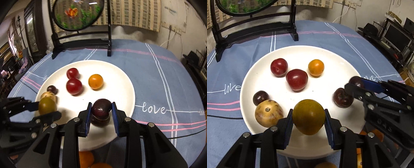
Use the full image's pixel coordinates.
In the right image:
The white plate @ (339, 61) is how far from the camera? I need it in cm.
23.5 cm.
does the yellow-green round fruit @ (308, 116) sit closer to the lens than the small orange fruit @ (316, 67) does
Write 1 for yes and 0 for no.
1
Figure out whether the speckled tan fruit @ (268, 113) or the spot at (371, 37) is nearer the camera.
The speckled tan fruit @ (268, 113).
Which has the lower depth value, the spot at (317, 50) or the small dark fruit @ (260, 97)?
The small dark fruit @ (260, 97).
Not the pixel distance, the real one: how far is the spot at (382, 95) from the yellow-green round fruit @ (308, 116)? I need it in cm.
24.4 cm.
